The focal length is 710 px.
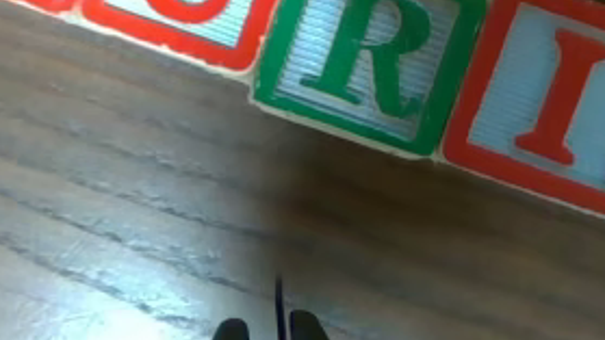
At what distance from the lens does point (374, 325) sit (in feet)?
0.46

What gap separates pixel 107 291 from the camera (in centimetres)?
14.1

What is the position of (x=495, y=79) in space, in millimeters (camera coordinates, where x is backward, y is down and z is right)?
(-107, -14, 29)

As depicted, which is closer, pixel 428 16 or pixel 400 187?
pixel 428 16

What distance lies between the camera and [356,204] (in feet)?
0.46

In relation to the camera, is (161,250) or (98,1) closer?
(98,1)

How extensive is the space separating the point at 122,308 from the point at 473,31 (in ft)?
0.28

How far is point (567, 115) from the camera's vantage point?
10.7cm

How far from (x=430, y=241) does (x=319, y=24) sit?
0.174ft

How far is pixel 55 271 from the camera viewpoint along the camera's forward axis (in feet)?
0.46

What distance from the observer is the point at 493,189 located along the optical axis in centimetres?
13.9

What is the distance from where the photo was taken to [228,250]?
0.14 metres

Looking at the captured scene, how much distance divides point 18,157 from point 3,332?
0.04 m

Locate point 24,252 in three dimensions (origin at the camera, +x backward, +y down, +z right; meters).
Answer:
(-0.141, 0.017, -0.057)

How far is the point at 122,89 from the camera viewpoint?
13.8 cm

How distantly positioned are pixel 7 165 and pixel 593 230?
0.12m

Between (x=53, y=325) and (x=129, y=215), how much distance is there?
28mm

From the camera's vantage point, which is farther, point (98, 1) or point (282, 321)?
point (282, 321)

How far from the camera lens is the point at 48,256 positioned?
5.55 inches

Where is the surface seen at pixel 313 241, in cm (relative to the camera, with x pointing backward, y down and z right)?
(-14.0, 1.4, 0.2)

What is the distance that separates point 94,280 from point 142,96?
0.04 meters
